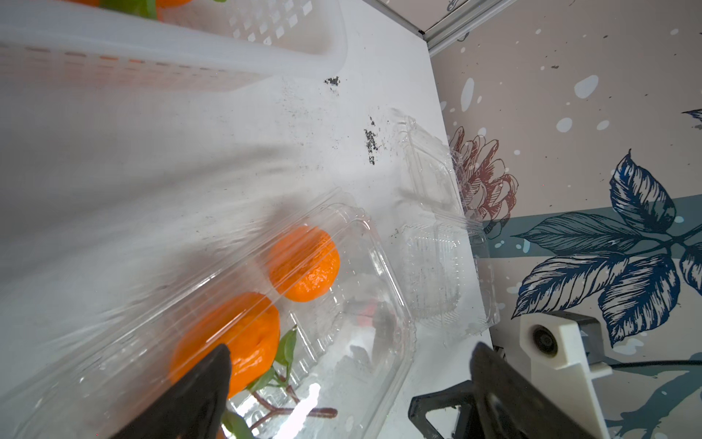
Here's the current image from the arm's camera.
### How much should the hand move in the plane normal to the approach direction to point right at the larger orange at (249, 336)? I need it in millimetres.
Left: 61 millimetres; down: 43 millimetres

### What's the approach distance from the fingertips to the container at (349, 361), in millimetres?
109 millimetres

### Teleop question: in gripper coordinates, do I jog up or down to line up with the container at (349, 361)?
Down

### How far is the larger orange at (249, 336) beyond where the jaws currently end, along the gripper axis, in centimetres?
4.2 centimetres

